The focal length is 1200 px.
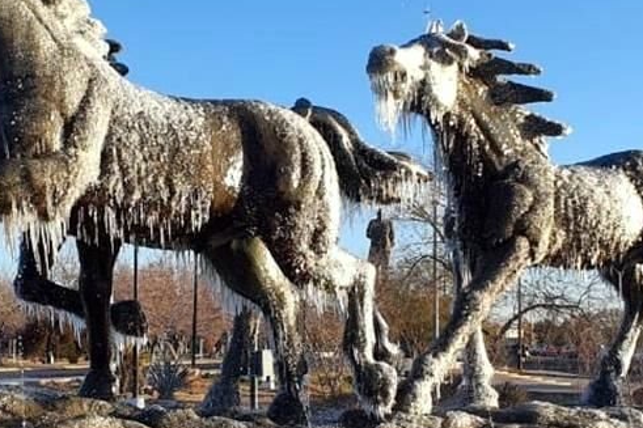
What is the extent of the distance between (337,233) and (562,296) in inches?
1340

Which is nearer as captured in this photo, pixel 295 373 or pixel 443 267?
pixel 295 373

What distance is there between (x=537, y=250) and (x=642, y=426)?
162 centimetres

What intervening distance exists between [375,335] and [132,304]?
205cm

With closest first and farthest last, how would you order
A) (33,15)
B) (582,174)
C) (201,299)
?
(33,15)
(582,174)
(201,299)

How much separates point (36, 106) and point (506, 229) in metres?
4.01

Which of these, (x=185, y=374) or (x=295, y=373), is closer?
(x=295, y=373)

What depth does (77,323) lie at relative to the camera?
9529 mm

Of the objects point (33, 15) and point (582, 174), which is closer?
point (33, 15)

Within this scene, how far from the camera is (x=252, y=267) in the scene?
907cm

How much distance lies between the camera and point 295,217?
885 cm

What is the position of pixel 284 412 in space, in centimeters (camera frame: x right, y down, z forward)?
(-26, 144, 867)

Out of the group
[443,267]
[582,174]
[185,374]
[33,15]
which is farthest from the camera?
[443,267]

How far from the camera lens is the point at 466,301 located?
9409 millimetres

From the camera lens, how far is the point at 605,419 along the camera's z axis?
9.39m

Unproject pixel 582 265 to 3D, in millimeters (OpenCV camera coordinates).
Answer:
(2267, 445, 10476)

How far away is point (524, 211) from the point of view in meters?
9.86

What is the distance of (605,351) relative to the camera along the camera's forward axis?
39.0ft

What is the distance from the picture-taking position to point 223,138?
8.65 metres

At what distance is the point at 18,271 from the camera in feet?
30.4

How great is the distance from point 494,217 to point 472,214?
35cm

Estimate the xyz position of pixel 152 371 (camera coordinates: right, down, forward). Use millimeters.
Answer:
(-3557, 3309, 25306)

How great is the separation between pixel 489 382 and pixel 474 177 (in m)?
1.97
